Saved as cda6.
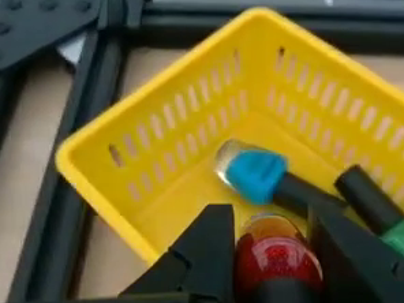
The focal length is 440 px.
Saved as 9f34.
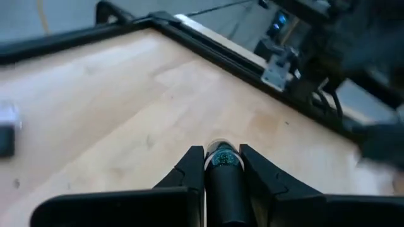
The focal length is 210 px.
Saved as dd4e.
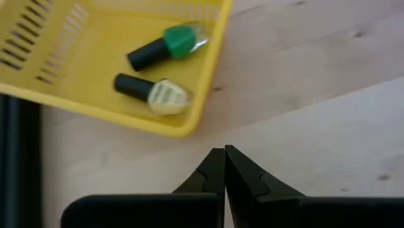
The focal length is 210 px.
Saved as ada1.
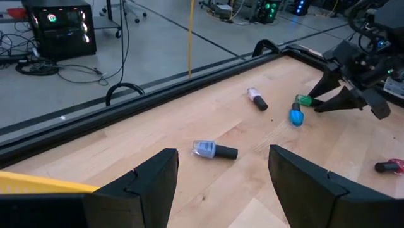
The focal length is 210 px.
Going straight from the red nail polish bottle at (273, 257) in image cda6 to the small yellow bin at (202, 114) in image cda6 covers 5.2 in.
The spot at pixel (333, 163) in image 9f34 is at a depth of 13.3 in.
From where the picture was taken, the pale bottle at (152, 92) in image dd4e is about 5.8 in away.
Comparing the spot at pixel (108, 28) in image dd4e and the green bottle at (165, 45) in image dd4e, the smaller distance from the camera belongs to the green bottle at (165, 45) in image dd4e.
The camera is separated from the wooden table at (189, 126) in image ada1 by 12.8 in.
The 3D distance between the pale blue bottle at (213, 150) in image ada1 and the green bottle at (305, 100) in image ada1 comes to 10.6 in.
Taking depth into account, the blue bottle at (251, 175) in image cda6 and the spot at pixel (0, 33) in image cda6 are 6.3 in apart.
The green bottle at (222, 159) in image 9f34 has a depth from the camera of 3.5 in.
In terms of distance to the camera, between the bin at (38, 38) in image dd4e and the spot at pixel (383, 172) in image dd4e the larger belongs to the bin at (38, 38) in image dd4e.
